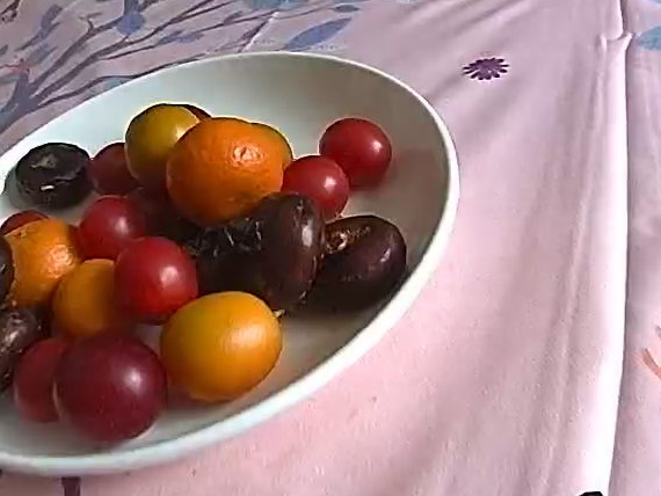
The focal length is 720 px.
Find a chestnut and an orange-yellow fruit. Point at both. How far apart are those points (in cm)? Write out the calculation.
Chestnut: at (363, 252), depth ≈ 25.2 cm
Orange-yellow fruit: at (222, 341), depth ≈ 23.4 cm
Difference in the image plane ≈ 5.7 cm
Depth difference = 25.2 - 23.4 = 1.8 cm
Distance = √(difference in the image plane² + depth difference²) = √(5.7² + 1.8²) = 6.0 cm
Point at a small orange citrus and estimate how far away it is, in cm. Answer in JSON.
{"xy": [41, 247], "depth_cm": 28.3}
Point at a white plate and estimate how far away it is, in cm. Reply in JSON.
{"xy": [292, 89], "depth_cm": 36.1}
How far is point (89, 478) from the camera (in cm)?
25.1
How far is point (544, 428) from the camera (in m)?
0.215
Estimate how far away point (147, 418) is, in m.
0.232
